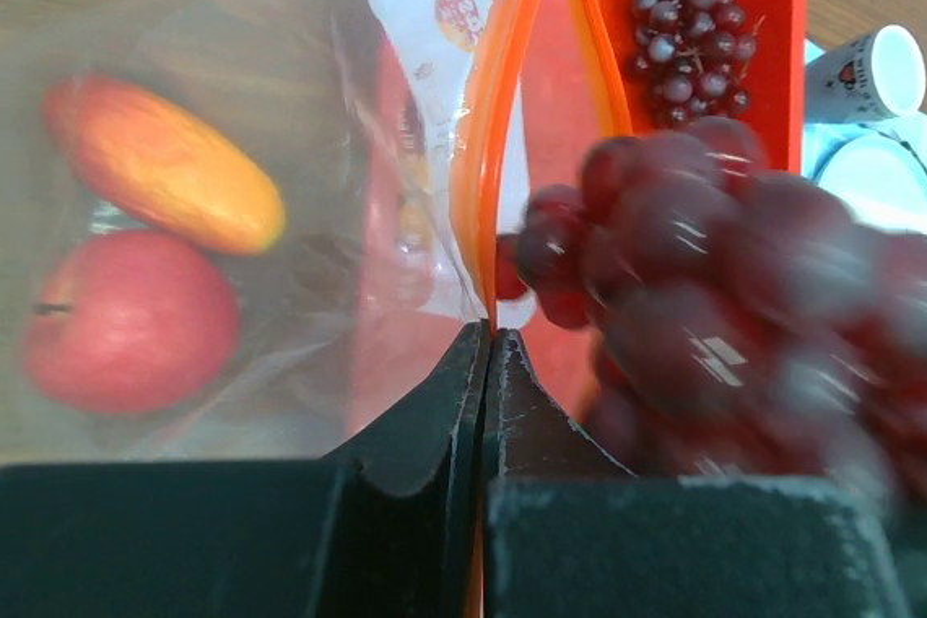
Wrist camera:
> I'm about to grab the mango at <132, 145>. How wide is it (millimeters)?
53 mm
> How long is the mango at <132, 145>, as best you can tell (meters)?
0.12 m
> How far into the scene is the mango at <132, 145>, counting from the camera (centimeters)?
27 cm
